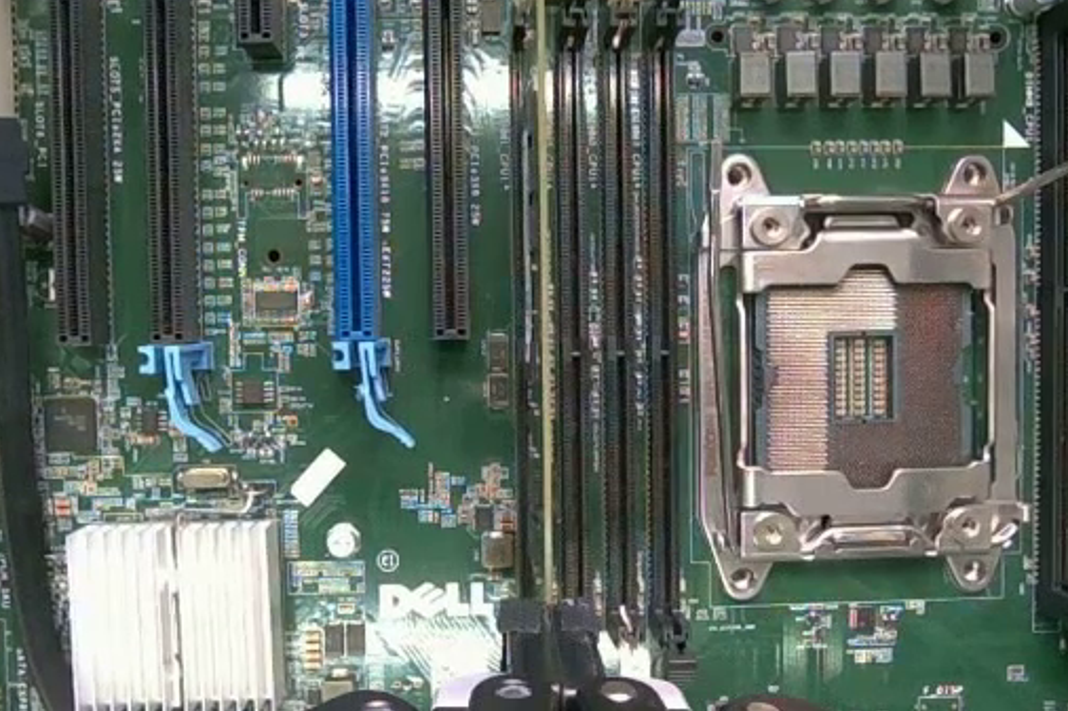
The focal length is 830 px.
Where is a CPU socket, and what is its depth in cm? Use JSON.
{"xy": [853, 313], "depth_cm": 19.3}
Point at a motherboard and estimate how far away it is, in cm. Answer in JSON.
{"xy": [522, 218], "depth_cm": 19.1}
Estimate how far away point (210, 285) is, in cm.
19.1
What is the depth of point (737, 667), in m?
0.197
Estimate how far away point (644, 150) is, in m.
0.192
